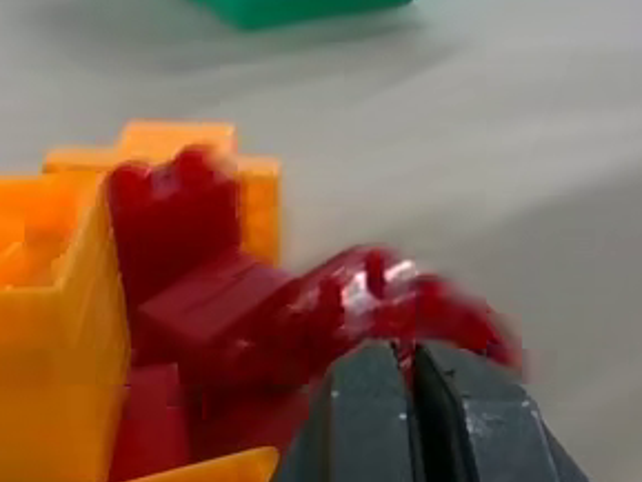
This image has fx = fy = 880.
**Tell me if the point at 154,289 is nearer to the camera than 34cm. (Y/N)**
Y.

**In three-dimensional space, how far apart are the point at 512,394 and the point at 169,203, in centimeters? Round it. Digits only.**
11

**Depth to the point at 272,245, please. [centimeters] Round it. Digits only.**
21

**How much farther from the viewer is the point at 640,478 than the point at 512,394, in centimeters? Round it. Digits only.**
9

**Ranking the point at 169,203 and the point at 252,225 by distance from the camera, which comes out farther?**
point at 252,225

